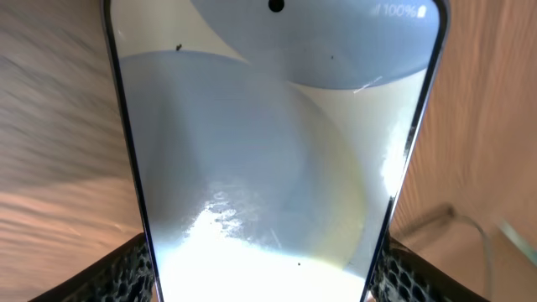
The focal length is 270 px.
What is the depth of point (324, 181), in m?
0.08
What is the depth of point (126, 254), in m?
0.07
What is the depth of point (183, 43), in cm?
6.1
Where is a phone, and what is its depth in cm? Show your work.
Location: (273, 88)
Edge pixels: (128, 150), (411, 150)
Apparent size = 411 − 128 = 283 px
Physical size ≈ 7.5 cm
Depth = focal length × physical size / apparent size = 270 × 7.5 / 283 = 7.2 cm
